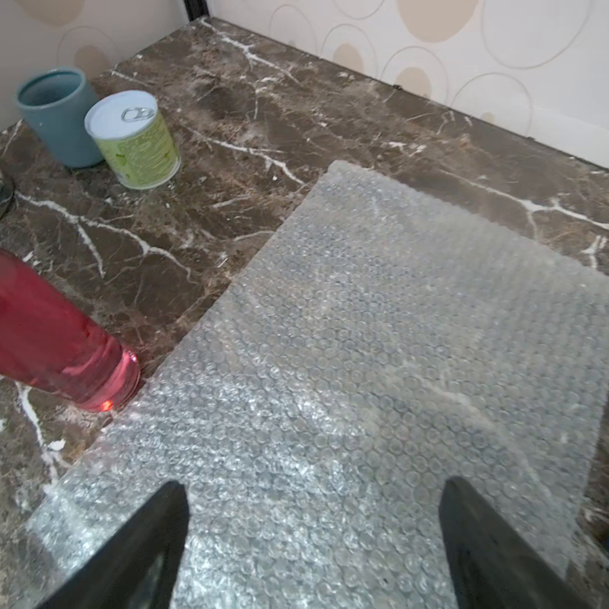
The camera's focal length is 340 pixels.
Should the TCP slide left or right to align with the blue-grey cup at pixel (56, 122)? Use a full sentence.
Relative to the end effector, the blue-grey cup at pixel (56, 122) falls on the left.
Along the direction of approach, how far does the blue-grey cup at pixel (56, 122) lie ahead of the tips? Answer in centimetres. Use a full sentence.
Depth-wise, along the approach, the blue-grey cup at pixel (56, 122) lies in front of the fingers by 33.0 centimetres.
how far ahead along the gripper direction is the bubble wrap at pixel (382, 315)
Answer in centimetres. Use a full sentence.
In the pointing direction, the distance still to close between the jaws and the bubble wrap at pixel (382, 315) is 20.0 centimetres.
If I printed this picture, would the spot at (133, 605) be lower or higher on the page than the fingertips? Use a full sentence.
The spot at (133, 605) is lower in the picture.
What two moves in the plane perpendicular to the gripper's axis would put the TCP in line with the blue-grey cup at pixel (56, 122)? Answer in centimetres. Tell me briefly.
Go 27.2 centimetres to the left and 8.6 centimetres up.
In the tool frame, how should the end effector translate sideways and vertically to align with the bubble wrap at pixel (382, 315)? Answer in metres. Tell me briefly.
It's 0.057 metres to the right and 0.055 metres down.
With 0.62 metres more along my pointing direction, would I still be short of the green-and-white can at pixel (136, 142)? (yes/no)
no
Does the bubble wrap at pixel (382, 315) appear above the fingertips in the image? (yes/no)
Yes.
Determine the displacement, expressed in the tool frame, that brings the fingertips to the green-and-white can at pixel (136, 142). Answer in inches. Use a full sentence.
Move the gripper 7.2 inches to the left, 2.7 inches up and 12.2 inches forward.
